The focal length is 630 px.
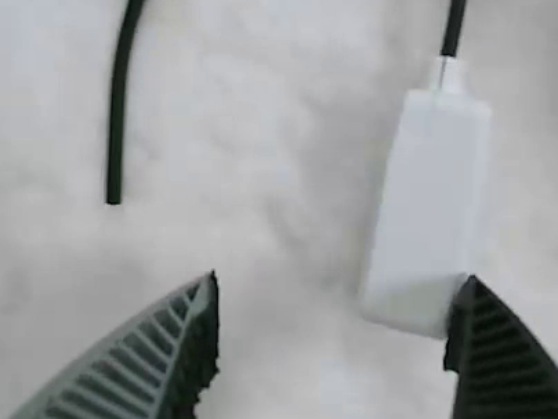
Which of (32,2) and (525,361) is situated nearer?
(525,361)

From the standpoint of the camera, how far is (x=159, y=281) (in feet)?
0.50

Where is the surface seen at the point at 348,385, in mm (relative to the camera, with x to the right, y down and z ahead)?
(17, 42, 155)

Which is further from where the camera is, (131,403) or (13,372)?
(13,372)

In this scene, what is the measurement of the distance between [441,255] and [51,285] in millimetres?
93

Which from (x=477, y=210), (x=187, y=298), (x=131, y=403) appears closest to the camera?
(x=131, y=403)

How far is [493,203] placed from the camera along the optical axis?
142mm

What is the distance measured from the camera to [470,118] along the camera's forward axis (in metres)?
0.14

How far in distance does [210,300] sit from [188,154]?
0.04 meters

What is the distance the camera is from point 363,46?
135mm

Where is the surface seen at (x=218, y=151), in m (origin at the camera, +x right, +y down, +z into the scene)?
(-0.014, -0.013, 0.142)

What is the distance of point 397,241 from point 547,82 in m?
0.05

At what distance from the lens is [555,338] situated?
149mm

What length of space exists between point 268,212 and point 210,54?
0.125ft

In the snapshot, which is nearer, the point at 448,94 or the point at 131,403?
the point at 131,403

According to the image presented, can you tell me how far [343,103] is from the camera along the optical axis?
138mm

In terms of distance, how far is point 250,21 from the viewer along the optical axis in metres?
0.13

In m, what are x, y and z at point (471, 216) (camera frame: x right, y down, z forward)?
(0.042, 0.001, 0.141)

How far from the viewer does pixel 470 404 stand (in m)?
0.10

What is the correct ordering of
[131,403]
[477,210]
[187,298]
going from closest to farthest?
[131,403], [187,298], [477,210]

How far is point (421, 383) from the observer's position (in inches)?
6.03

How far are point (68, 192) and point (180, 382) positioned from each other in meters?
0.06

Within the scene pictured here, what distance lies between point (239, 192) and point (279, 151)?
1.3 cm
